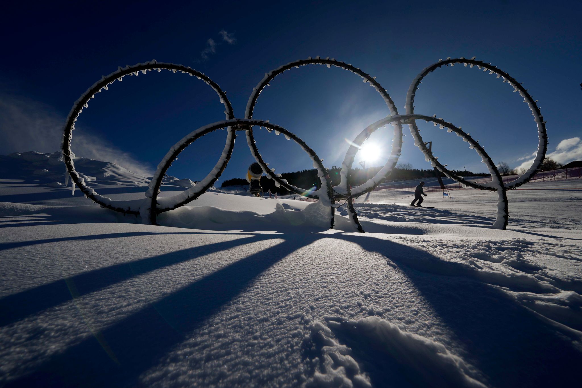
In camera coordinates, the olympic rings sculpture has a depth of 3.0 m.
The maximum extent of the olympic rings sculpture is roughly 6.0 m.
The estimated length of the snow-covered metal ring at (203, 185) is 2.0 m.
